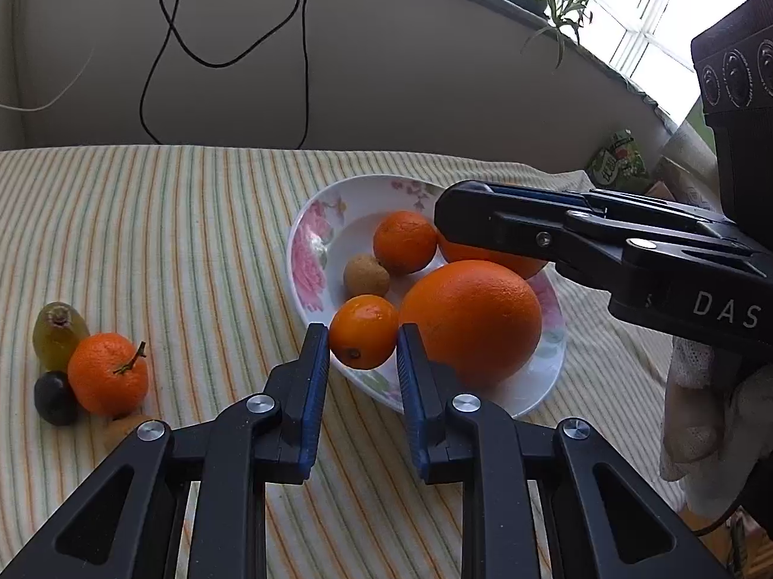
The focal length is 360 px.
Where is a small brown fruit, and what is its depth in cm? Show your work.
Pixel: (367, 274)
Opposite edges: (343, 276), (388, 275)
Apparent size = √((388 - 343)² + (276 - 275)²) = 45 px
Real size ≈ 2.5 cm
Distance = focal length × real size / apparent size = 360 × 2.5 / 45 = 20.0 cm
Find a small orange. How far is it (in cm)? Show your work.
Pixel: (362, 331)
Opposite edges: (356, 369), (370, 295)
Apparent size = √((370 - 356)² + (369 - 295)²) = 75 px
Real size ≈ 2.6 cm
Distance = focal length × real size / apparent size = 360 × 2.6 / 75 = 12.5 cm
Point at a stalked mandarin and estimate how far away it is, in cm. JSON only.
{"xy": [107, 372], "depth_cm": 11.1}
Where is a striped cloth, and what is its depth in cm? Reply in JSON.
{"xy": [134, 225], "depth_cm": 19.5}
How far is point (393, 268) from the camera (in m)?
0.215
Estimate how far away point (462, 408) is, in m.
0.076
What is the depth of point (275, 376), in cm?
9.4
